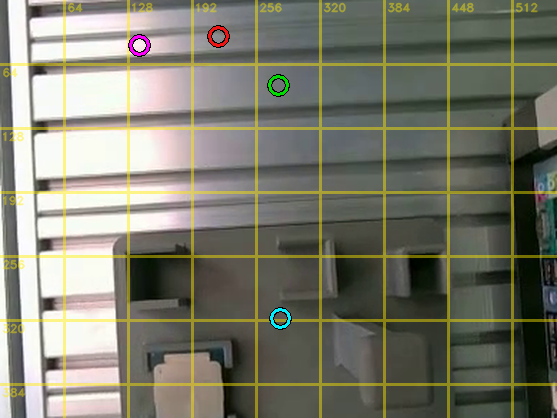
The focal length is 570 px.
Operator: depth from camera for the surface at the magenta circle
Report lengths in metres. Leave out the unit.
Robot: 0.392
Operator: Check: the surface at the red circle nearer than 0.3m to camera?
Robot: no
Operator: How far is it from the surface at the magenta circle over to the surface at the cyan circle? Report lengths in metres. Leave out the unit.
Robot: 0.208
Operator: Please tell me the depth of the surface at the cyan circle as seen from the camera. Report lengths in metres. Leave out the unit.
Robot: 0.366
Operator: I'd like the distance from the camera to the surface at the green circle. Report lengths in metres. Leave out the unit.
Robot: 0.392
